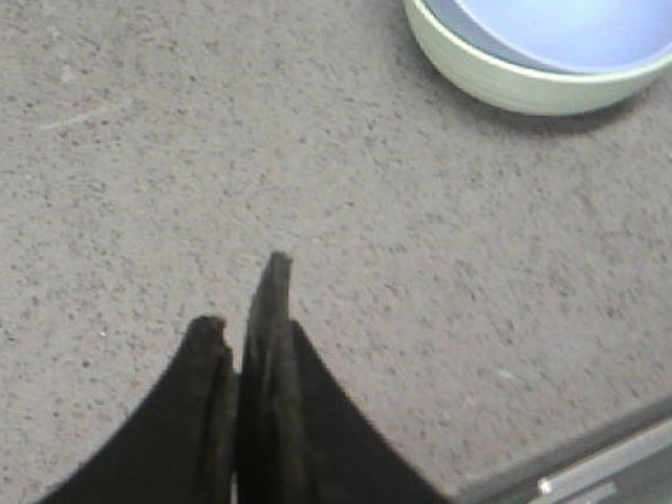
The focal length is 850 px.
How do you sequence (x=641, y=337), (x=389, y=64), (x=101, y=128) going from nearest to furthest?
(x=641, y=337)
(x=101, y=128)
(x=389, y=64)

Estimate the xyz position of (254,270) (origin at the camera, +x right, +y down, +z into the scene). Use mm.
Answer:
(-34, 8, 357)

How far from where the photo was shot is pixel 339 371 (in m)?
0.339

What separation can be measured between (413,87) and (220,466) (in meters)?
0.348

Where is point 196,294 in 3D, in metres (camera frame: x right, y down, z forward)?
(-0.058, 0.018, 0.350)

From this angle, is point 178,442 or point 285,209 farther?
point 285,209

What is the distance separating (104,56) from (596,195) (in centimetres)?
24.0

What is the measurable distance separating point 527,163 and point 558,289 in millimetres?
63

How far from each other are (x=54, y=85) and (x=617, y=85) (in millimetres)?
253

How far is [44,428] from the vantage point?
0.318m

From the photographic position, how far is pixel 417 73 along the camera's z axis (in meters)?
0.415

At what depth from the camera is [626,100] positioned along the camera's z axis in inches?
16.31

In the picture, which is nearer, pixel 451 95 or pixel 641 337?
pixel 641 337

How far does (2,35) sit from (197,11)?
99 mm

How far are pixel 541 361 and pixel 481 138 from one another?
0.108 metres

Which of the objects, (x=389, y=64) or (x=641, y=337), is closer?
(x=641, y=337)

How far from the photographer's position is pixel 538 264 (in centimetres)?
36.8

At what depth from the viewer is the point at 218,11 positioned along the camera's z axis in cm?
42.8

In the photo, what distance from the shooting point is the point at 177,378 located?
93 millimetres

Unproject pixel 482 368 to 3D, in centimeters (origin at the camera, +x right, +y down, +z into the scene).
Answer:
(5.7, 4.5, 34.4)

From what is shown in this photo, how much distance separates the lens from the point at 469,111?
1.329 feet

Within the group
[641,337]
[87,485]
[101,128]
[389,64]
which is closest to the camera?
[87,485]

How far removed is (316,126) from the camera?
0.395m
